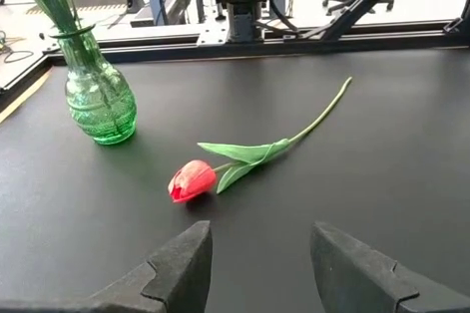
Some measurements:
Input: In this image, how far are the gripper's fingertips from the red tulip @ <192, 182>? I need it in m.
Output: Approx. 0.192 metres.
Input: in gripper frame, up/down to the vase @ <99, 95>? I need it in m.
Output: Up by 0.024 metres.
Input: What's the approach-axis offset to the stem @ <307, 130> from the fingertips? I need it in m.
Output: Approx. 0.276 metres.
Input: how much further does the gripper need to advance to be level with the vase @ <99, 95>
I need it in m.
Output: Approx. 0.272 metres.
Input: Which way should the end effector shift to line up with the vase @ <99, 95>, left or right?
Output: Left.
Input: The stem @ <307, 130> is on the left or the right of the end effector?
Output: Right.
